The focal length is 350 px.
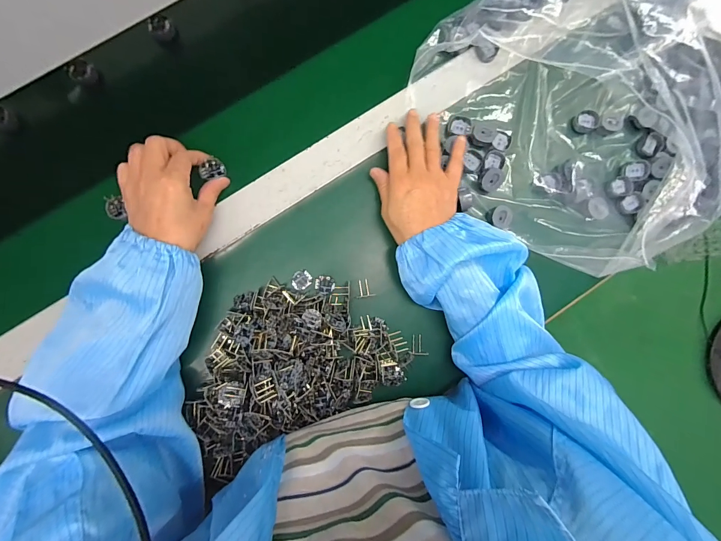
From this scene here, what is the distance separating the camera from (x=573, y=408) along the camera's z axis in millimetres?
316

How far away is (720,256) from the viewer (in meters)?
1.24

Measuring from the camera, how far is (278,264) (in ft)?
1.39

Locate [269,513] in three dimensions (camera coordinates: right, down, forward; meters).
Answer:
(-0.065, 0.172, 0.247)

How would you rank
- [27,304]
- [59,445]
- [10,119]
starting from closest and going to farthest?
[59,445] < [10,119] < [27,304]

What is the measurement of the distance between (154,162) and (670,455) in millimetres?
1911

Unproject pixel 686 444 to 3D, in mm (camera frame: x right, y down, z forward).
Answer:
(1239, 662, 1323)

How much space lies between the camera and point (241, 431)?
392 mm

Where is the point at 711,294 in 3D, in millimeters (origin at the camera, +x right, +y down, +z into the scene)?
(1250, 84, 1241)

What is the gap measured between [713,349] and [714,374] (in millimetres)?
96

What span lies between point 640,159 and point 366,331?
1.361ft

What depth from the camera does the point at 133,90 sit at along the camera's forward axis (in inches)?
22.93

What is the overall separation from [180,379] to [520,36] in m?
0.58

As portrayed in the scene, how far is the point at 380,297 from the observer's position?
1.413ft

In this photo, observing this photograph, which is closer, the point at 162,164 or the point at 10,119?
the point at 162,164

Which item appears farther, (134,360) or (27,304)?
(27,304)

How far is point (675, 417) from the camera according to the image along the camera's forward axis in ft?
4.36

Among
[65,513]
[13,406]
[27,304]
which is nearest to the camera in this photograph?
[65,513]

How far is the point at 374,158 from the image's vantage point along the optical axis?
0.43 meters

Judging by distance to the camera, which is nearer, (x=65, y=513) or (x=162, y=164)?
(x=65, y=513)

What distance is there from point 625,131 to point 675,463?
1559 millimetres

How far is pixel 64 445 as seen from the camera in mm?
303

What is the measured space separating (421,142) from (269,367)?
0.31 m
